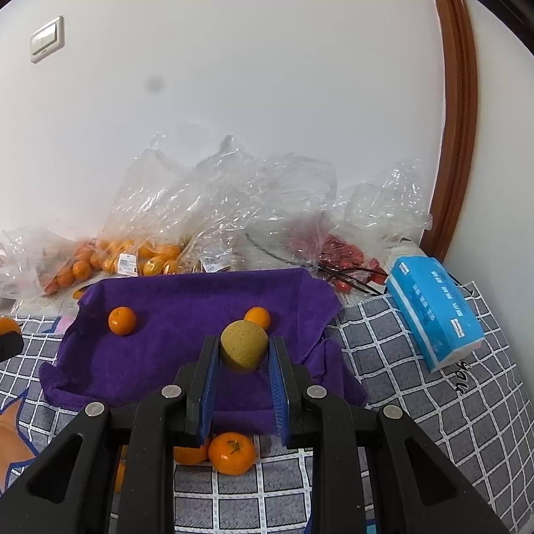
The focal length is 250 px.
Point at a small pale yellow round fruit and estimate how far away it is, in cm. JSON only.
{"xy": [244, 340], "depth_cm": 11.4}
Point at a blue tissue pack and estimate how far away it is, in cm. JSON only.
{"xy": [445, 329], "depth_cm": 21.8}
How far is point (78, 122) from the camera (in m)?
0.330
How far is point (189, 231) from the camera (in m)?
0.411
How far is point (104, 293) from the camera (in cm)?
35.9
